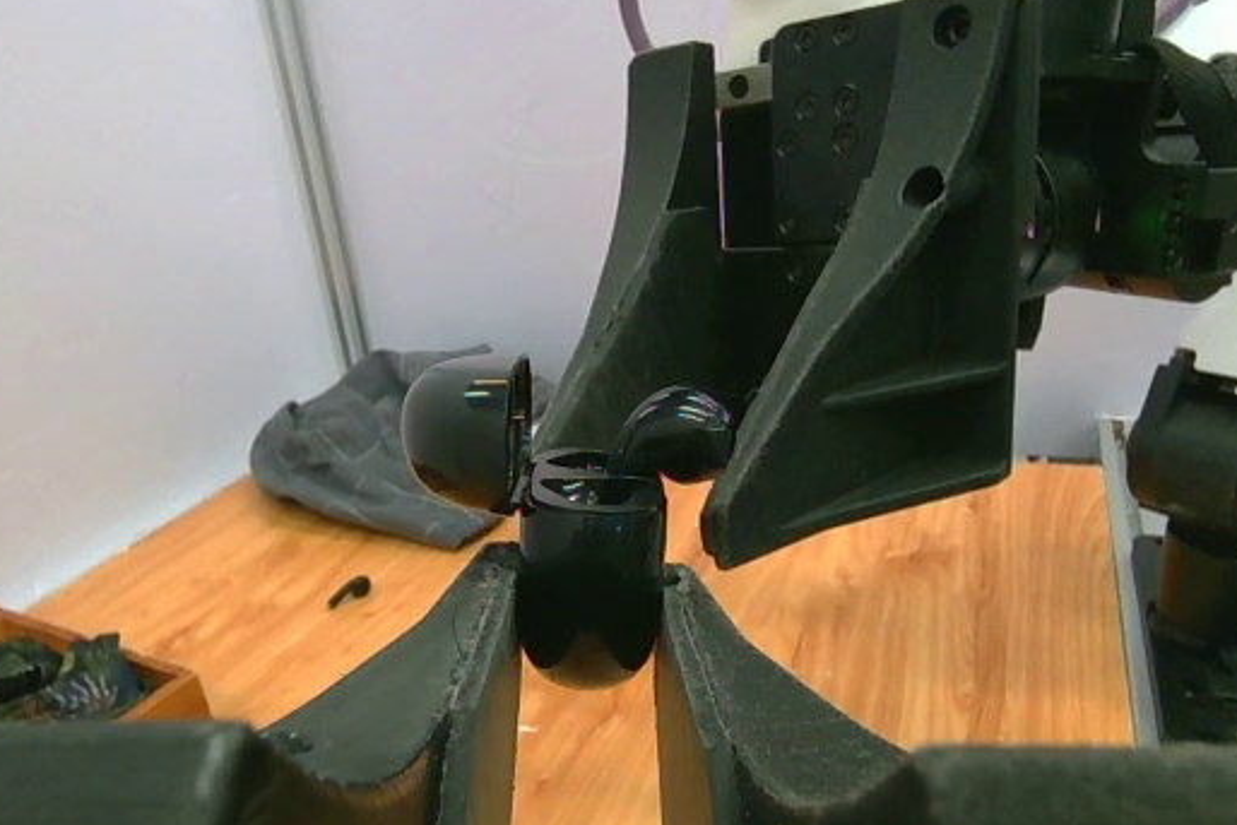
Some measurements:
What's the black earbud near [679, 436]'s width? Give it in cm. around 1.6 cm
Quick one: depth of the black earbud near [679, 436]? Give it in cm. around 14.1 cm
